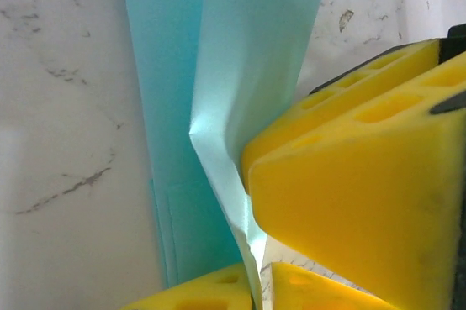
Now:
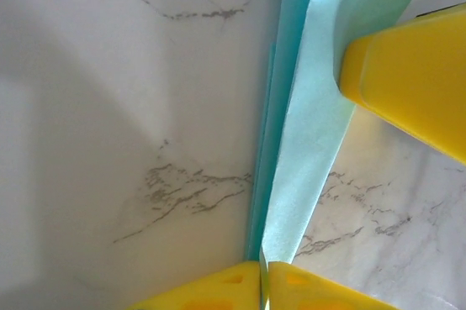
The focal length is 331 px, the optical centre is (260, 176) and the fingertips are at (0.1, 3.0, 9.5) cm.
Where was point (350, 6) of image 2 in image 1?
[237, 118]
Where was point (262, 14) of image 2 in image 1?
[132, 161]
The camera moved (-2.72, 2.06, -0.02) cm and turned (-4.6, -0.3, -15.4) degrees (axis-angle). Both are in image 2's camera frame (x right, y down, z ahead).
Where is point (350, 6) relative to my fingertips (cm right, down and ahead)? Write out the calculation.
In image 1: (237, 118)
Lens distortion: small
Without the rotation = (237, 118) rotated by (4.6, 0.3, 15.4) degrees = (258, 87)
Disparity in x = 258 − 350 = -92 px
Pixels from centre = 258 − 260 = -2 px
Depth = (focal length × move right − pixels from centre × move ahead) / disparity = (331 × (-2.72) − (-2) × (-0.02)) / (-92) = (-900.32 − 0.04) / (-92) = -900.36 / (-92) = 9.8 cm
Right of the camera = (x − centre x) × depth / focal length = (350 − 260) × 9.8 / 331 = 2.7 cm
Down from the camera = (y − centre y) × depth / focal length = (6 − 176) × 9.8 / 331 = -5.0 cm
From the fingertips = (right, down, depth) − fingertips = (2.7, -5.0, 9.8) − (0.1, 3.0, 9.5) = (2.6, -8.0, 0.3) cm
Is that point where the fingertips would close? no
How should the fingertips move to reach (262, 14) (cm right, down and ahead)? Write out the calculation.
In image 1: (132, 161)
Lens distortion: small
Without the rotation = (132, 161) rotated by (4.6, 0.3, 15.4) degrees = (145, 101)
Disparity in x = 145 − 262 = -117 px
Pixels from centre = 145 − 260 = -115 px
Depth = (focal length × move right − pixels from centre × move ahead) / disparity = (331 × (-2.72) − (-115) × (-0.02)) / (-117) = (-900.32 − 2.3) / (-117) = -902.62 / (-117) = 7.7 cm
Right of the camera = (x − centre x) × depth / focal length = (262 − 260) × 7.7 / 331 = 0.0 cm
Down from the camera = (y − centre y) × depth / focal length = (14 − 176) × 7.7 / 331 = -3.8 cm
From the fingertips = (right, down, depth) − fingertips = (0.0, -3.8, 7.7) − (0.1, 3.0, 9.5) = (-0.1, -6.8, -1.8) cm
Is that point where the fingertips would close? no
